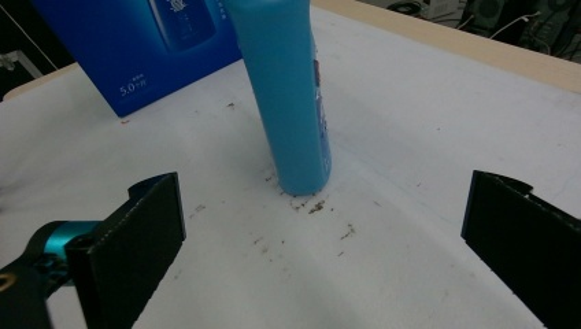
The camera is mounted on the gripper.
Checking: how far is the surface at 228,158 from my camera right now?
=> 29.8 cm from the camera.
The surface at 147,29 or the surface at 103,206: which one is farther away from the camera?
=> The surface at 147,29 sits farther back.
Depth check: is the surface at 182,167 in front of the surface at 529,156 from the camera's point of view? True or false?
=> false
